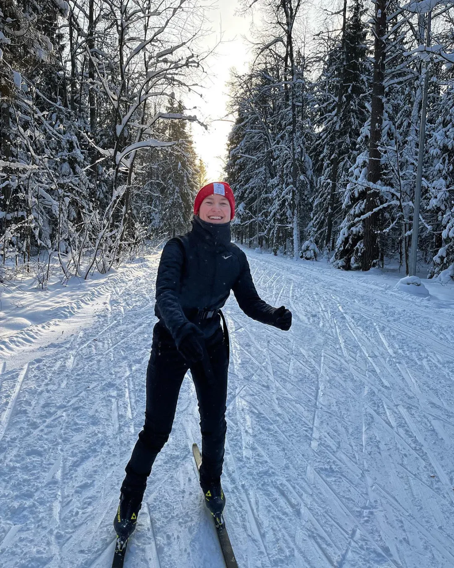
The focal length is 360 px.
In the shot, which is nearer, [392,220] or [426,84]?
[426,84]

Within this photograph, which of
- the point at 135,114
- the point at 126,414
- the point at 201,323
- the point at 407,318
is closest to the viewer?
the point at 201,323

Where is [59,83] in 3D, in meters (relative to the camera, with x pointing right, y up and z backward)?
(-5.44, 6.52, -11.73)

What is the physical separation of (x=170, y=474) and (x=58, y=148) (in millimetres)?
15434

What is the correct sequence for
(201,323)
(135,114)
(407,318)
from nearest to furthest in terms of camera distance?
(201,323) < (407,318) < (135,114)

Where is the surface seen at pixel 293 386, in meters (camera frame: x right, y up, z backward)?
(0.75, -1.16, -4.07)

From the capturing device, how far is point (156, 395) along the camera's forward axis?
202 cm

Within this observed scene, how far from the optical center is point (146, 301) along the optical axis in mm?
7816

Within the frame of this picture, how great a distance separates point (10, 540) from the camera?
1.98 metres

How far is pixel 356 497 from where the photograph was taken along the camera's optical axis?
2453 millimetres

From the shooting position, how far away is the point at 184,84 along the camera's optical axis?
1190cm

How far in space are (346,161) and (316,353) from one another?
1693 centimetres

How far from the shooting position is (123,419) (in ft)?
10.6

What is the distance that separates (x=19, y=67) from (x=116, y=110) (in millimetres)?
3689

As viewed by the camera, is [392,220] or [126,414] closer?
[126,414]

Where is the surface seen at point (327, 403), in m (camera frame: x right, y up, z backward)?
(1.04, -1.23, -3.72)

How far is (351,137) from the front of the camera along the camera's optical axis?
19891mm

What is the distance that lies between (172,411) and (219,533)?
76 cm

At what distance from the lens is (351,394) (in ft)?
12.8

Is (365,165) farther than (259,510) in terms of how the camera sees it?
Yes

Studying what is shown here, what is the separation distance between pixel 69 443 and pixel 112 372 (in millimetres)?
1377

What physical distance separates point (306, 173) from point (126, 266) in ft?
53.3

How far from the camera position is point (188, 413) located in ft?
11.3
